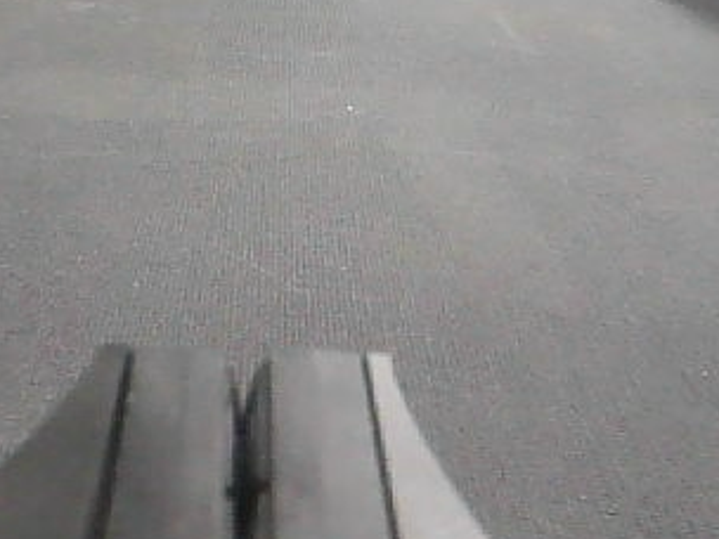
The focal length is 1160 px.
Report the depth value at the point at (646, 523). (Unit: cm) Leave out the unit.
34.6
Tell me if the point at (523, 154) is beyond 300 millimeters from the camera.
yes
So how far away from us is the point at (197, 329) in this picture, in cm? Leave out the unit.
40.2
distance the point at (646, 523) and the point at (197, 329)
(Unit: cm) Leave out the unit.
15.3
